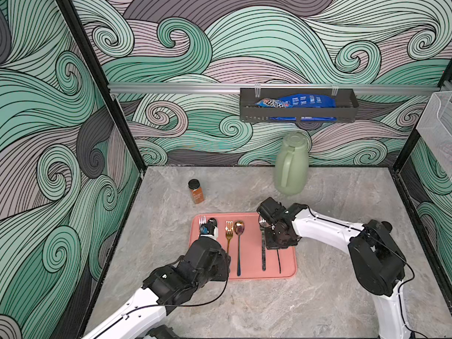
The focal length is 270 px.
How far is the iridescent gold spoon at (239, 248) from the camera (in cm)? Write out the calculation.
Edges: (239, 221), (239, 276)
Actual span: about 20.0 cm
Span in pixels = 276 - 221 = 55 px
Distance = focal length * actual span / span in pixels = 270 * 20.0 / 55 = 98.2 cm
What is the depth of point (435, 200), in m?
1.031
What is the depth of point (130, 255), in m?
0.954
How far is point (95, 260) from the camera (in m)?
0.935
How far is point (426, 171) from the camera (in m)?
1.079
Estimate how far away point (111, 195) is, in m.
1.031
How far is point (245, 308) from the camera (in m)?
0.838
